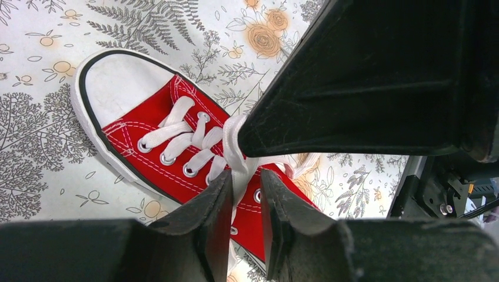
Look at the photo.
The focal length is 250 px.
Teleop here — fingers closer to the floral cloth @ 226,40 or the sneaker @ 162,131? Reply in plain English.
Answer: It's the sneaker that's closer.
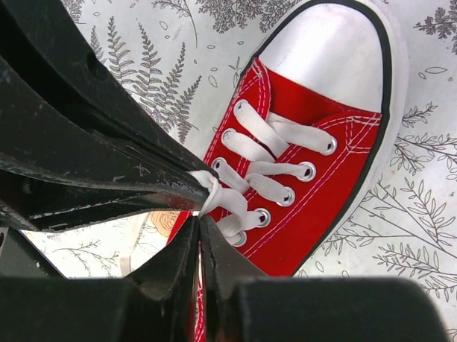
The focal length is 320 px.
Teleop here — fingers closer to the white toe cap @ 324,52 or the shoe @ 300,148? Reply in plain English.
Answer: It's the shoe that's closer.
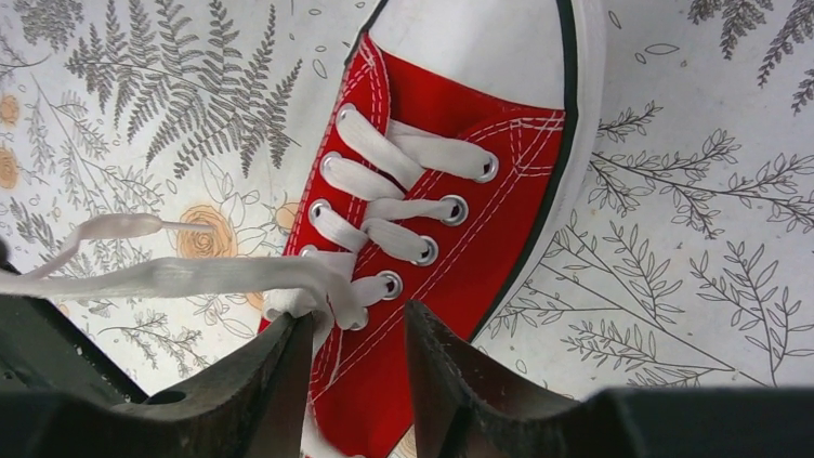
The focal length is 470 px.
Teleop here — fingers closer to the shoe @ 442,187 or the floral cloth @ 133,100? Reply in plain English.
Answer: It's the shoe that's closer.
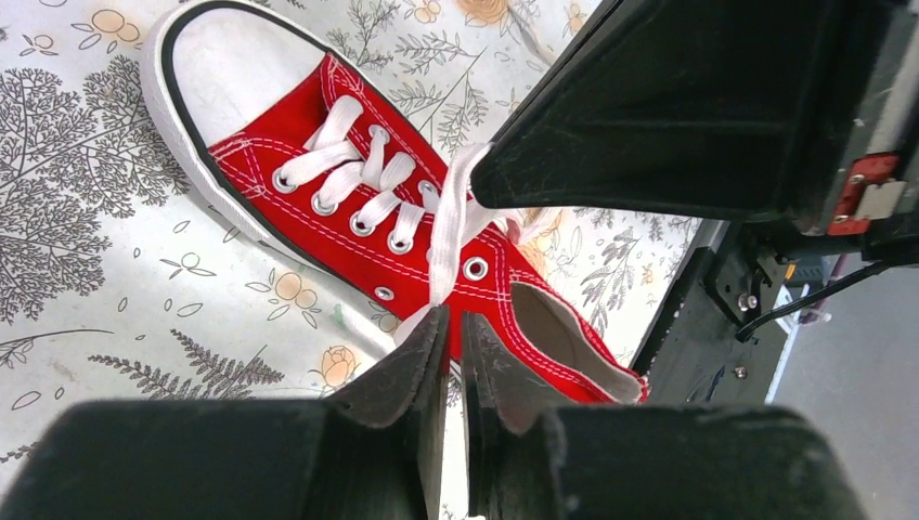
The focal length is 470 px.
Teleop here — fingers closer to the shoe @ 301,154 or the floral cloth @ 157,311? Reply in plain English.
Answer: It's the shoe that's closer.
